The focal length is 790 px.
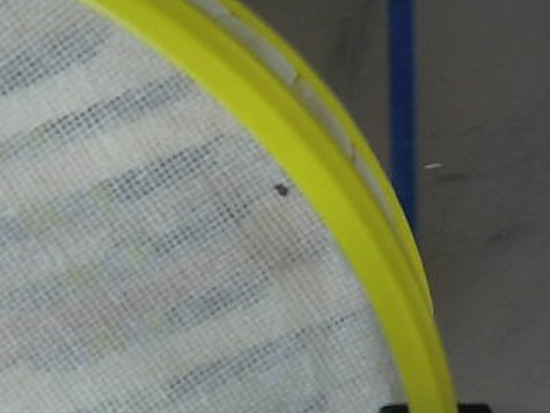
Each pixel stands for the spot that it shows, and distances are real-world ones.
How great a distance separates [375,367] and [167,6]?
79 mm

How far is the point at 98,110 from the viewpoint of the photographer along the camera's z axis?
0.485ft

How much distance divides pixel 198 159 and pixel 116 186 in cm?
1.7

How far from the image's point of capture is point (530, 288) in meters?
0.311

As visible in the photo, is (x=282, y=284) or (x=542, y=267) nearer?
(x=282, y=284)

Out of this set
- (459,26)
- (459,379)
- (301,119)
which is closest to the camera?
(301,119)

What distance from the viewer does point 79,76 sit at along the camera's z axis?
5.74 inches

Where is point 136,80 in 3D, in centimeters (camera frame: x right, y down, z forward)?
(-2.4, -2.3, 14.5)

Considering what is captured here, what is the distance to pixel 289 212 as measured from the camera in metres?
0.148

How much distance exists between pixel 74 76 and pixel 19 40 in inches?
0.43

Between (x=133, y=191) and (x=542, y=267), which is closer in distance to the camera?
(x=133, y=191)

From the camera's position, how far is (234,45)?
0.114m

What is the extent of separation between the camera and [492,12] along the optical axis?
0.967 ft

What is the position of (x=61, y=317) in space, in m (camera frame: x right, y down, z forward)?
(-0.041, 0.021, 0.163)

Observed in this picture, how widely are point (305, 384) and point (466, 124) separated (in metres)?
0.173

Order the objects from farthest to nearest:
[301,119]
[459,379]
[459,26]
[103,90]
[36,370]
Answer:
[459,379], [459,26], [36,370], [103,90], [301,119]

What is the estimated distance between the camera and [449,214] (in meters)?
0.310

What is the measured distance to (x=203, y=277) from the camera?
157mm

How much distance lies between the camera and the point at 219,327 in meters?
0.160

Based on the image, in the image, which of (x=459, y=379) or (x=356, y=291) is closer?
(x=356, y=291)

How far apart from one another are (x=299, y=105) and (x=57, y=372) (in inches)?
3.28

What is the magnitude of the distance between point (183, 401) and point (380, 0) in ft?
0.617

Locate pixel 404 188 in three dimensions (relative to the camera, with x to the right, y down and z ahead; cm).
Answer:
(5.1, -0.7, 31.1)
